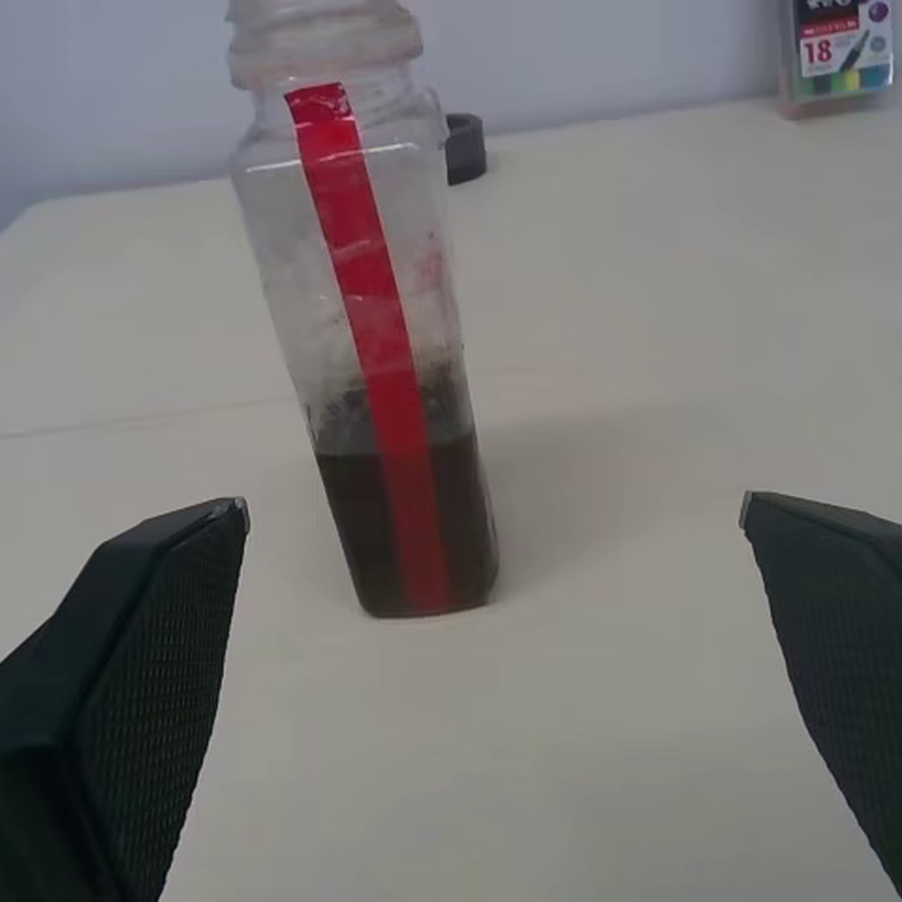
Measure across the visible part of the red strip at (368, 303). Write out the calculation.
Actual size ≈ 14.2 cm
Endpoints: (316, 87), (443, 611)
Size in pixels = √((443 − 316)² + (611 − 87)²) = 539 px
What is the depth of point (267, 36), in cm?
15.6
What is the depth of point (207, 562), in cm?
8.7
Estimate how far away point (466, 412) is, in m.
0.198
